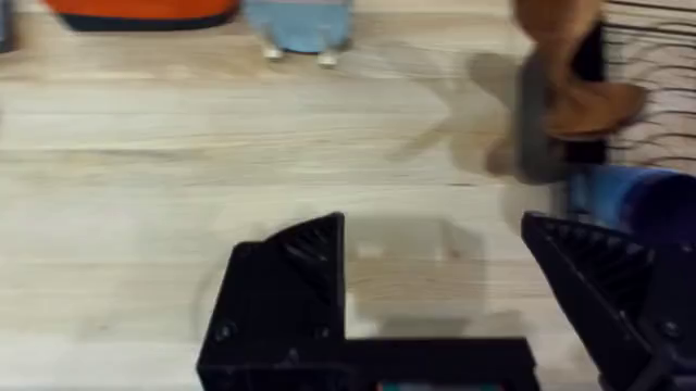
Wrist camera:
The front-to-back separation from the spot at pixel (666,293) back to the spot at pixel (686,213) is 0.251 m.
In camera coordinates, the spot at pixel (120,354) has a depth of 0.453 m.
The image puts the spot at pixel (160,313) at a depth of 0.461 m.
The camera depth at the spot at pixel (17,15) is 0.516 m.
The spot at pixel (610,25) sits 0.527 m from the camera.
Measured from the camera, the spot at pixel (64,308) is 0.460 m away.
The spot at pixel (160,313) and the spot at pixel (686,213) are 0.558 m apart.
